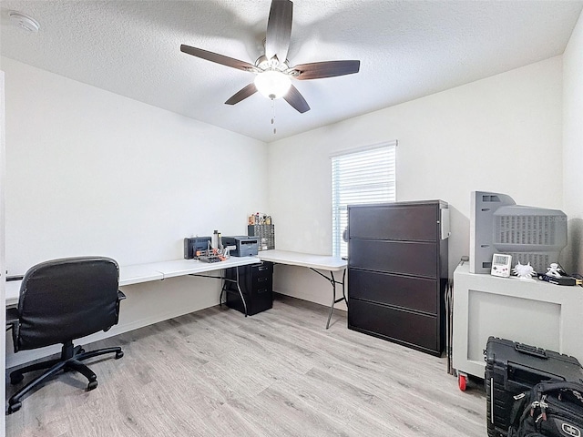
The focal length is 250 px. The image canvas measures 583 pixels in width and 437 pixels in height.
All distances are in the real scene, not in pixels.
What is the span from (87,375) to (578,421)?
9.40 feet

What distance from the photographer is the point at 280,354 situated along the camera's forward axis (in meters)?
2.31

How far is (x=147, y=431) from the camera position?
148cm

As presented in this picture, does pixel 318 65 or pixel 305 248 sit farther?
pixel 305 248

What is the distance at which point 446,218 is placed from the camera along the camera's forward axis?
8.07 ft

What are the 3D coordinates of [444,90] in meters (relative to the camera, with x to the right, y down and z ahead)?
(1.63, -1.36, 2.61)

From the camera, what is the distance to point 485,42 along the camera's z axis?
188cm

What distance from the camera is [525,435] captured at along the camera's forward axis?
111 centimetres

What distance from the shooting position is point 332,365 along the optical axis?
2137 millimetres

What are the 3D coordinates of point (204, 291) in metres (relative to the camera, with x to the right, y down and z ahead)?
(-1.24, 1.05, 3.52)

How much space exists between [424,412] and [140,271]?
2.63 meters

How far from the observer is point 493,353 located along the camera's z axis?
1.47 meters

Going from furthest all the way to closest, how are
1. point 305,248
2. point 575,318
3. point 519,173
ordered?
point 305,248 → point 519,173 → point 575,318

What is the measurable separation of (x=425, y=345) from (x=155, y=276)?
261 centimetres

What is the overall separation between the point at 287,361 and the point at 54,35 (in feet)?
10.4

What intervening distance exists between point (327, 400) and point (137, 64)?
312 centimetres

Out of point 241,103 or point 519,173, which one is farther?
point 241,103

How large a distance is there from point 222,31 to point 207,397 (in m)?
2.63

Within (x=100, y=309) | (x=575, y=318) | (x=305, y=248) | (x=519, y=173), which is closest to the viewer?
(x=575, y=318)

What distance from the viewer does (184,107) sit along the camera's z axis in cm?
305

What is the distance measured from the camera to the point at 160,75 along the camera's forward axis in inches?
91.9

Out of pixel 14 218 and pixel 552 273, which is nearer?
pixel 552 273

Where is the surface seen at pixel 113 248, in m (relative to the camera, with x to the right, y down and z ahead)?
(-1.94, 0.33, 2.68)
